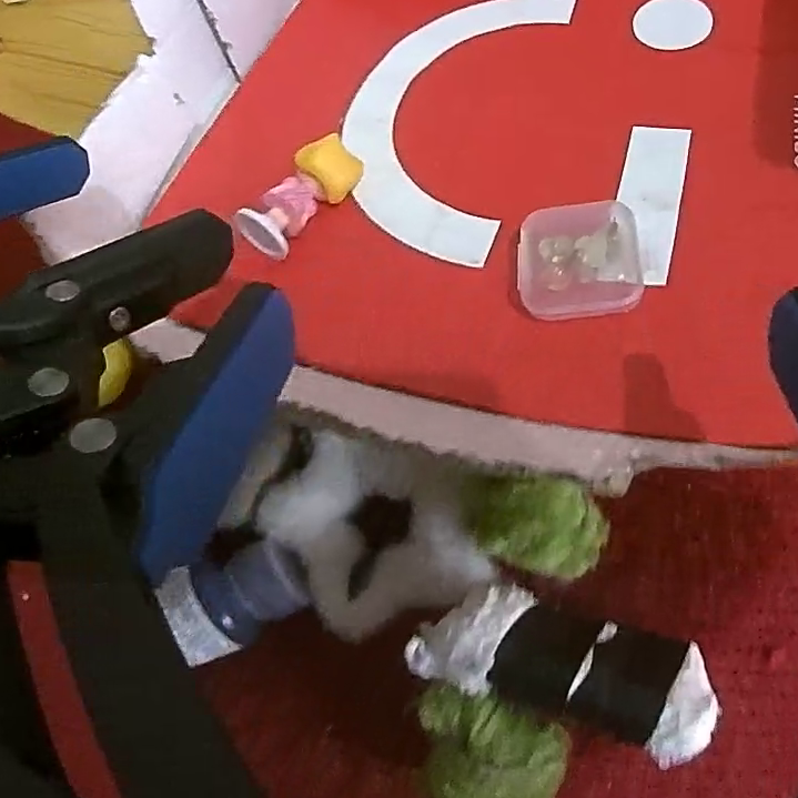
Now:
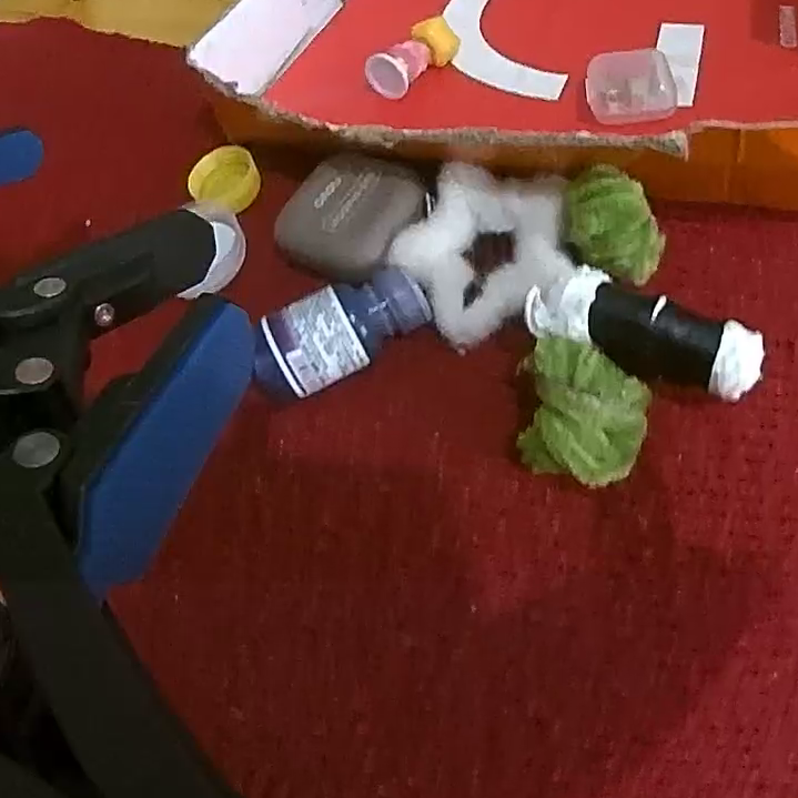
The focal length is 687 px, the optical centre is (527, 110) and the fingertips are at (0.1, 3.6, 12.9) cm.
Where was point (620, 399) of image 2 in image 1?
[526, 765]
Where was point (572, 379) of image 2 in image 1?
[466, 740]
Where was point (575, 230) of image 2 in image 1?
[479, 535]
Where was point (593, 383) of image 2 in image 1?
[492, 748]
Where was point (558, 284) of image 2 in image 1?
[451, 625]
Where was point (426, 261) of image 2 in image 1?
[302, 531]
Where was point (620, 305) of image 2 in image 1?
[534, 660]
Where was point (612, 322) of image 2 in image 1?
[522, 677]
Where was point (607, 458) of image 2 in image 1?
out of view
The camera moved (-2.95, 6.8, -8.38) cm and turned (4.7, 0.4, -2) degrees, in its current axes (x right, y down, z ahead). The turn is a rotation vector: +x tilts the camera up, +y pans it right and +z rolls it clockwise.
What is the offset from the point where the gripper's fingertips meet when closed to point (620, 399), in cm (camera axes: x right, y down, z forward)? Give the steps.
Same point in image 1: (526, 765)
Lens distortion: too large to triangulate
Depth ~ 16.6 cm
Right of the camera ~ 2.4 cm
Down from the camera ~ 7.5 cm
Offset = (right, down, depth) - fingertips = (2.4, 7.5, 16.6) - (0.1, 3.6, 12.9) = (2.3, 3.9, 3.7) cm
Between the fingers? no
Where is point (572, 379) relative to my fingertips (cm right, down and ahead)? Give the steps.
Same point in image 1: (466, 740)
Lens distortion: too large to triangulate
Depth ~ 16.9 cm
Right of the camera ~ 1.2 cm
Down from the camera ~ 7.0 cm
Offset = (right, down, depth) - fingertips = (1.2, 7.0, 16.9) - (0.1, 3.6, 12.9) = (1.1, 3.4, 4.0) cm
Between the fingers? no
